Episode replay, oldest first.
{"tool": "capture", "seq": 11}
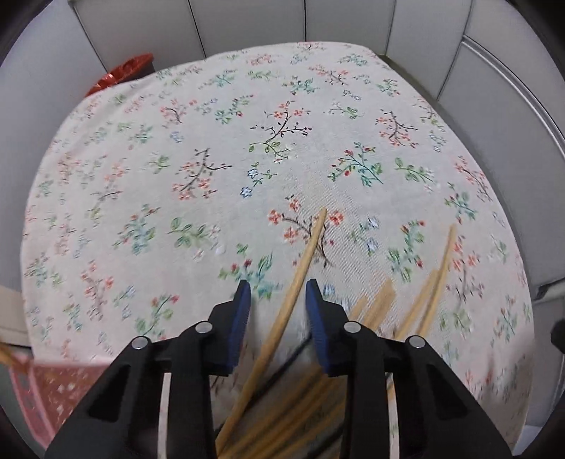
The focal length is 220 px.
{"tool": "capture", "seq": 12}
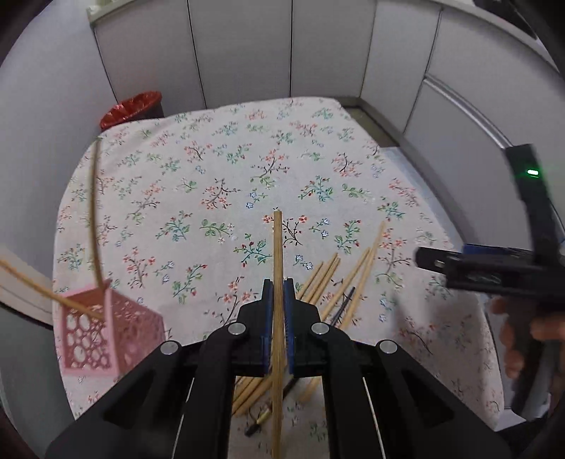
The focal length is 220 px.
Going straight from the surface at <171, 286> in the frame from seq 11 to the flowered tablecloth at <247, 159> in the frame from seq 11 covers 4.7 in.
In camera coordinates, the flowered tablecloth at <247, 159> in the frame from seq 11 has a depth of 7.0 in.
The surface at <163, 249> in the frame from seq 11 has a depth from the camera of 6.1 in.
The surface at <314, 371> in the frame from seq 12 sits 2.5 in from the camera.
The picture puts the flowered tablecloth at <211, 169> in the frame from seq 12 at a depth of 12.4 in.
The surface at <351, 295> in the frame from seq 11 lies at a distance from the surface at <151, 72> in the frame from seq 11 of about 30.2 in.
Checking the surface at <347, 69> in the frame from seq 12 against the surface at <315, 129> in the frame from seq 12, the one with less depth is the surface at <315, 129> in the frame from seq 12.
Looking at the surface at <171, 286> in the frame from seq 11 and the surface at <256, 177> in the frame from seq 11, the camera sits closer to the surface at <171, 286> in the frame from seq 11.
